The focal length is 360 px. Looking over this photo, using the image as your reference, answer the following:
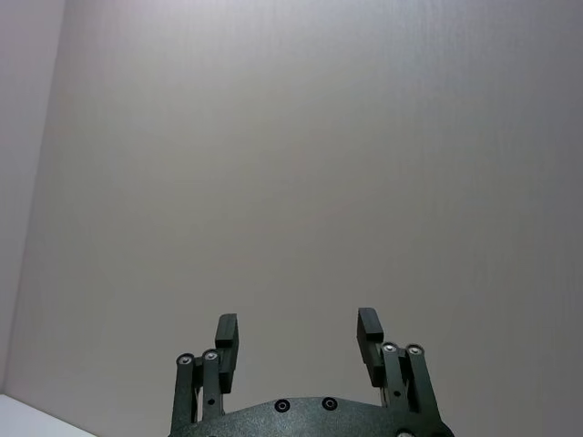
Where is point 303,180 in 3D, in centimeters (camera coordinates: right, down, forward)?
(1.7, -4.6, 43.5)

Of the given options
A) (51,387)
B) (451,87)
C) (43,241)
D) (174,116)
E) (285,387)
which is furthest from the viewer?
(43,241)

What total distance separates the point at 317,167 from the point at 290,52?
16.8 centimetres

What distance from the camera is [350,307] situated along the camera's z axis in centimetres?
38.4

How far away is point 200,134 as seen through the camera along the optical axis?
527 millimetres

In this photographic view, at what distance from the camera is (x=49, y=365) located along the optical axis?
0.613m

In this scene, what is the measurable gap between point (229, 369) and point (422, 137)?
1.050ft

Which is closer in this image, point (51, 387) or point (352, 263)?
point (352, 263)

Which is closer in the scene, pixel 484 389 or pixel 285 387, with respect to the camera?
pixel 484 389

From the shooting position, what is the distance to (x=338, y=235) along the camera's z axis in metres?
0.403

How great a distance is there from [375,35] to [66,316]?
25.60 inches

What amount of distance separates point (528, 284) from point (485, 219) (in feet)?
0.219

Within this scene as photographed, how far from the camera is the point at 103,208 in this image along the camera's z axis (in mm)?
609

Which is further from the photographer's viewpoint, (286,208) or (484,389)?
(286,208)

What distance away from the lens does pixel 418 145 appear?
37.6cm

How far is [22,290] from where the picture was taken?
681 mm

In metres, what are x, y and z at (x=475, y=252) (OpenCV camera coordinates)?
(0.174, 0.032, 0.335)

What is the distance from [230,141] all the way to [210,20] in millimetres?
214

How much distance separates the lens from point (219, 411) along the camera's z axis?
0.385ft

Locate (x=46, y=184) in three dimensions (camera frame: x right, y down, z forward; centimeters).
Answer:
(-47.8, -6.8, 69.9)

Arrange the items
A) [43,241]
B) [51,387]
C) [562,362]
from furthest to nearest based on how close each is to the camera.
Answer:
[43,241]
[51,387]
[562,362]

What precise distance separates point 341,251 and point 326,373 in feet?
0.434

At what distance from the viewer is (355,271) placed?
1.269 ft
